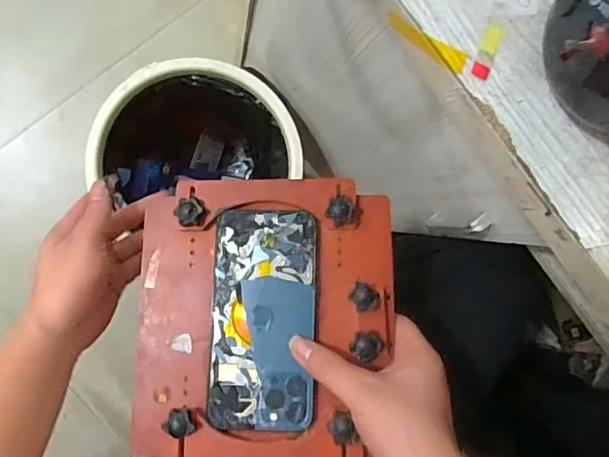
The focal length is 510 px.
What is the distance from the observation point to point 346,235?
0.403 meters

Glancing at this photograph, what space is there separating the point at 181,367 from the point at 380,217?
0.626ft

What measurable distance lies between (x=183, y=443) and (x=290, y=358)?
97mm

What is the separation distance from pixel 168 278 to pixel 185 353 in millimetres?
59

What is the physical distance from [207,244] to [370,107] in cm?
20.6

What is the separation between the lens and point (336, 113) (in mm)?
647

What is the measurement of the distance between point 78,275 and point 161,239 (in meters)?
0.067

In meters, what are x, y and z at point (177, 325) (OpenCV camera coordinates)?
(-0.098, 0.074, 0.395)

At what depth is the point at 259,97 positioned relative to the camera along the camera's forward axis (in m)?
0.660

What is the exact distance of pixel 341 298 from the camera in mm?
393

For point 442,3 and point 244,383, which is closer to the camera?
point 442,3

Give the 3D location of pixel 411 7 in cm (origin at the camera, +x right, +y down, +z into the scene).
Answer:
(4.6, -9.7, 21.9)

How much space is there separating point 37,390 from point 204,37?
2.322ft

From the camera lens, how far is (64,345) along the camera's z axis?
375 millimetres

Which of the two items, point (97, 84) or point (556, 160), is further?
point (97, 84)

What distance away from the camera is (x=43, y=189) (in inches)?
35.32

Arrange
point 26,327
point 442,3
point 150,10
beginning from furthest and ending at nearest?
point 150,10
point 26,327
point 442,3

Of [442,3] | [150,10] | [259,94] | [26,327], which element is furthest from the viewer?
[150,10]

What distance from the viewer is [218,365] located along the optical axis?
0.381 metres

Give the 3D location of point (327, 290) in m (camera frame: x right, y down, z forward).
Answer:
(0.017, 0.047, 0.396)

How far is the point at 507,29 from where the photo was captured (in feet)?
0.743

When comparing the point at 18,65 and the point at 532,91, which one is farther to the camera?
the point at 18,65

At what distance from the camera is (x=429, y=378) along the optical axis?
35.3 cm
